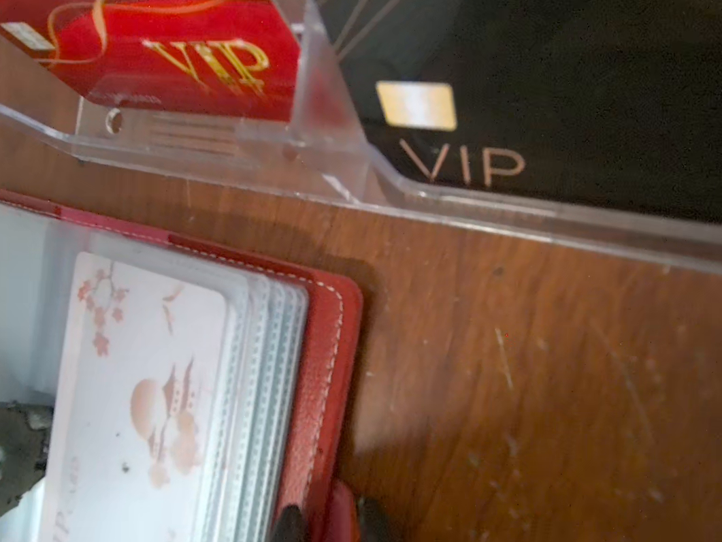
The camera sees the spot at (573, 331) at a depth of 0.08 metres.
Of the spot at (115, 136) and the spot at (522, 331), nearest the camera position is the spot at (522, 331).
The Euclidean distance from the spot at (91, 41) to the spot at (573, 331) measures 0.11 metres.
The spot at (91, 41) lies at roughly 0.10 metres from the camera.
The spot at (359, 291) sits 0.10 metres from the camera.
